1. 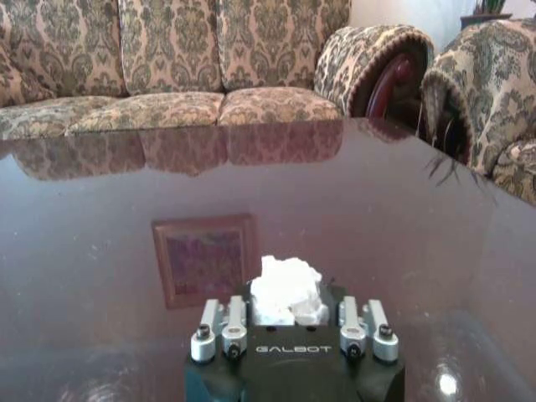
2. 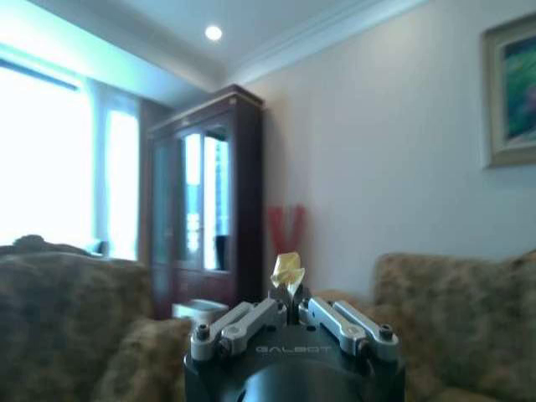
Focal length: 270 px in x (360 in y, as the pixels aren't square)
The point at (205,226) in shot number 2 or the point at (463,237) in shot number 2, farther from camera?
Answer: The point at (205,226) in shot number 2.
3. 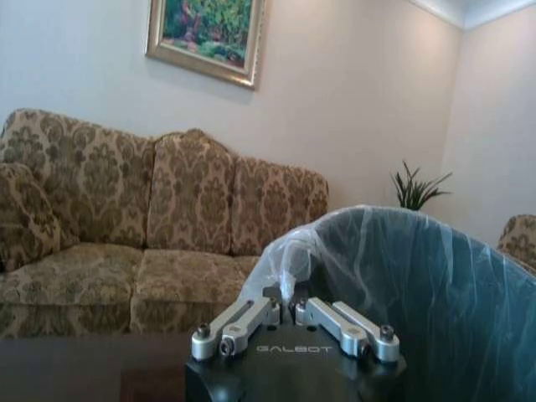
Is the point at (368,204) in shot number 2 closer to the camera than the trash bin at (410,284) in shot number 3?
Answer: No.
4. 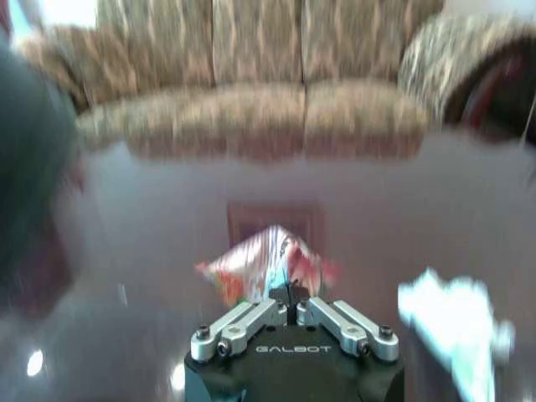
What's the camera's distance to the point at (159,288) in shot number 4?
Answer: 33.5 centimetres.
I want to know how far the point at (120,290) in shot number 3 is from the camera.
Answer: 114.9 centimetres.
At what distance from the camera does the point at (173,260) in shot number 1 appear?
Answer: 29.3 centimetres.
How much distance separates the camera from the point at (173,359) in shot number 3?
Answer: 74.2 centimetres.
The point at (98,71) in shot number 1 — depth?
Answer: 146.8 centimetres.
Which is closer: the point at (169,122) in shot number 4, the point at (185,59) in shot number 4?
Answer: The point at (169,122) in shot number 4.
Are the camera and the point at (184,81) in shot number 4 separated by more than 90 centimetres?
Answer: Yes.
